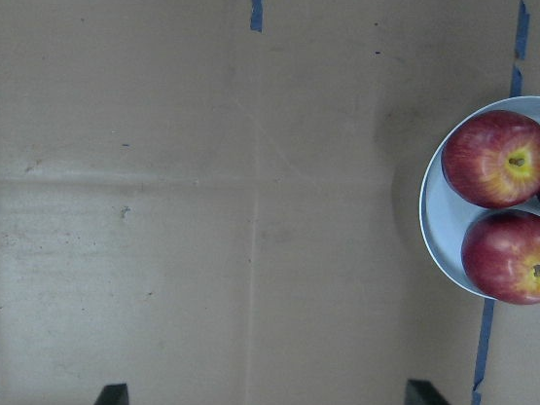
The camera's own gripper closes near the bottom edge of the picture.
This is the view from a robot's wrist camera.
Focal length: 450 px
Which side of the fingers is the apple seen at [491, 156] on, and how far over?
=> Roughly 18.5 centimetres right.
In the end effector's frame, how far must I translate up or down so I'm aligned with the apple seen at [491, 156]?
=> It's 9.5 centimetres up.
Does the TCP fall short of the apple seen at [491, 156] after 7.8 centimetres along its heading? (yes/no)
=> Yes.
